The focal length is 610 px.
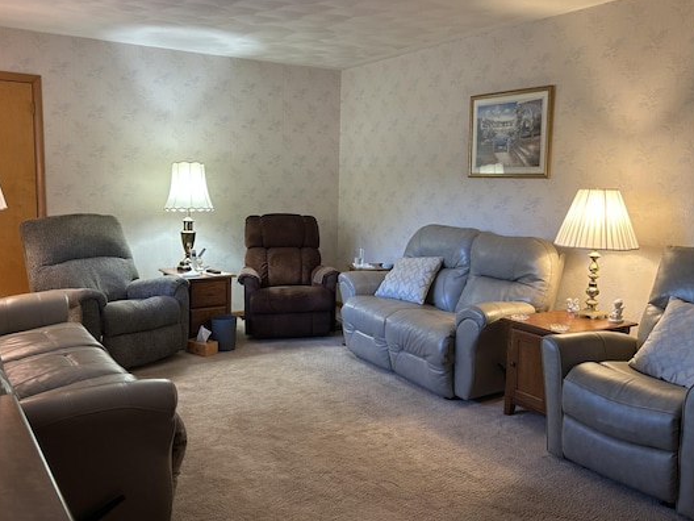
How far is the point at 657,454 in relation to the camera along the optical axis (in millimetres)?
2561

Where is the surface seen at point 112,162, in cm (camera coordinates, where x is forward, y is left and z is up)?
(513, 201, 84)

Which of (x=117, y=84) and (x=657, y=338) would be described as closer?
(x=657, y=338)

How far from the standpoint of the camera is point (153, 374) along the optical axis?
420cm

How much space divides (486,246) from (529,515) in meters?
2.11

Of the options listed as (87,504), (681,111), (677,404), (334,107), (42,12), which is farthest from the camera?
(334,107)

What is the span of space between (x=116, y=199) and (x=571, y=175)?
144 inches

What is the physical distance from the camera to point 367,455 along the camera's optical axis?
120 inches

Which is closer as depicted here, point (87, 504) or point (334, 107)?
point (87, 504)

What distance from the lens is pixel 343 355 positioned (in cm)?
471

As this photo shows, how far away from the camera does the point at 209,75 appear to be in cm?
552

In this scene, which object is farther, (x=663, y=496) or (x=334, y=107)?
(x=334, y=107)

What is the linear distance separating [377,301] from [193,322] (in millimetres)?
1497

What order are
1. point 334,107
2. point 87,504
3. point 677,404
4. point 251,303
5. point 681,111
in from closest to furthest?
point 87,504, point 677,404, point 681,111, point 251,303, point 334,107

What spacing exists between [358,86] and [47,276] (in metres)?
3.41

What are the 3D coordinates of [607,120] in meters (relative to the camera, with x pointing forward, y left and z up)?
(3.82, -1.63, 0.88)

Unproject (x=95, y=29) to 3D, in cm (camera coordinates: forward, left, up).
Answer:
(458, 193, 177)

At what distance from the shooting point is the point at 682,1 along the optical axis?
338 centimetres

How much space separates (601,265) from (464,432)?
1.46 m

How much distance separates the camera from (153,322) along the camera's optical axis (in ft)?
14.0

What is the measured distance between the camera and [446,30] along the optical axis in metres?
4.48

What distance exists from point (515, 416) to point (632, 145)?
1.77 meters

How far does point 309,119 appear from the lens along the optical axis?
615cm
